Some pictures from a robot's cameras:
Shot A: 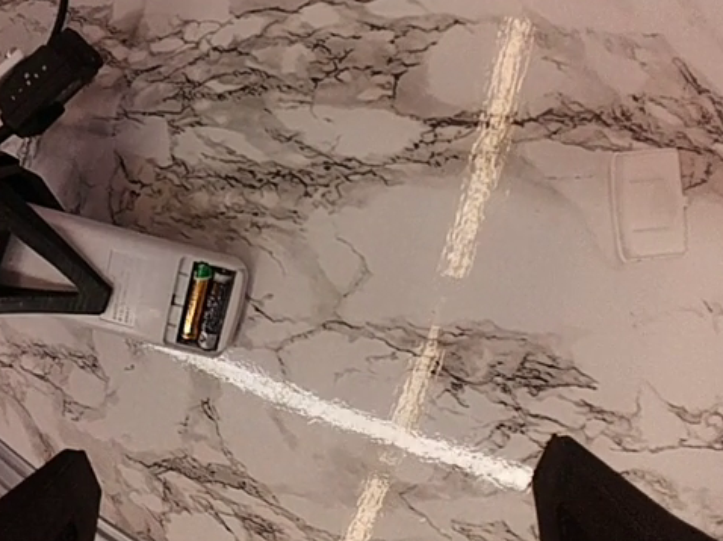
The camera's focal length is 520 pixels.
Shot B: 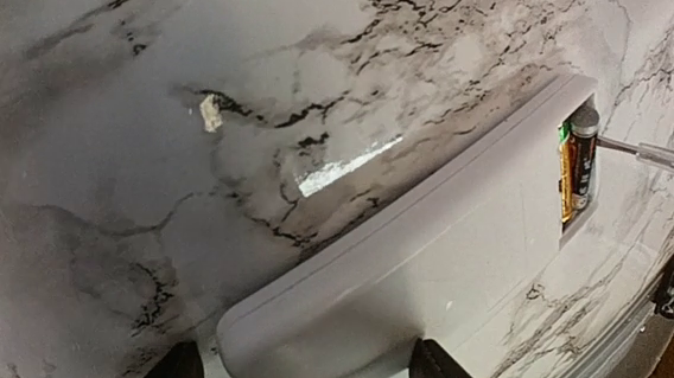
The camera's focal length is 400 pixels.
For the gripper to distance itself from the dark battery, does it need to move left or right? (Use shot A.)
right
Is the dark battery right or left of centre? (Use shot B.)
right
